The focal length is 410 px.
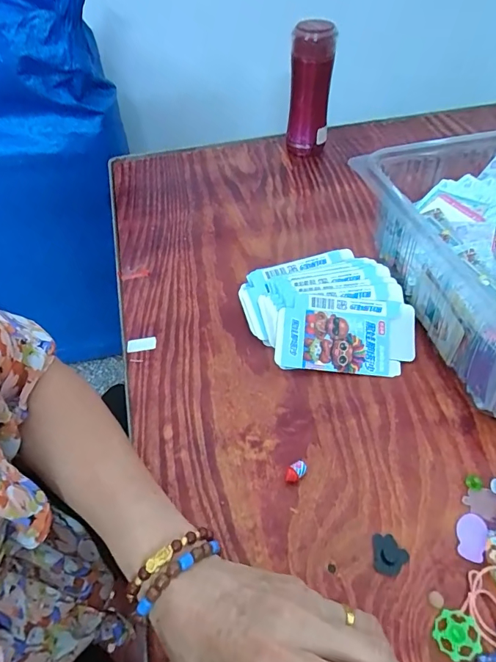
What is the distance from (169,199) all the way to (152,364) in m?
0.326

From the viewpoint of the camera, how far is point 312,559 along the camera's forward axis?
0.321 m

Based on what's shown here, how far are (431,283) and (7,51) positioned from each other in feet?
2.352

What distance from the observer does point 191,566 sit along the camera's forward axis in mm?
254

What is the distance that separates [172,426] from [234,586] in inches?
7.24

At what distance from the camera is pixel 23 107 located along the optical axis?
714 mm

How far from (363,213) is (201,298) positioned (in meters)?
0.293

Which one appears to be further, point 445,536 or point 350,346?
point 350,346

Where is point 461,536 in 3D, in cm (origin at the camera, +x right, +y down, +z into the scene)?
(17.1, 16.4, 32.7)

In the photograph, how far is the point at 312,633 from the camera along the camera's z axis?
8.39 inches

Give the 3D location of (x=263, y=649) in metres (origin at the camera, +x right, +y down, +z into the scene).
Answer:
(0.008, 0.159, 0.205)

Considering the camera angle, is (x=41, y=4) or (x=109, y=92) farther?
(x=109, y=92)

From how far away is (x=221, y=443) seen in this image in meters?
0.389

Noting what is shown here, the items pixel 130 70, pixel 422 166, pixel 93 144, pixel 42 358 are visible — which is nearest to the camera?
pixel 42 358

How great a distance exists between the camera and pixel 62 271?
877 millimetres

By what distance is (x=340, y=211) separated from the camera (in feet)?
2.095

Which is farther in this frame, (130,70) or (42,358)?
(130,70)

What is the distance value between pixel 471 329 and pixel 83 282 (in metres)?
0.755

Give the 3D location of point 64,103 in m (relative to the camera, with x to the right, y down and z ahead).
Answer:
(-0.315, -0.391, 0.705)

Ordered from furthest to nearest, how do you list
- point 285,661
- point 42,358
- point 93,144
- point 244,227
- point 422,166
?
point 93,144 > point 244,227 > point 422,166 > point 42,358 > point 285,661

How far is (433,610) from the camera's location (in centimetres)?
29.8

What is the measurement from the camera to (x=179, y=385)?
43.3 centimetres

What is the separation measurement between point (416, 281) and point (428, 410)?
143 millimetres
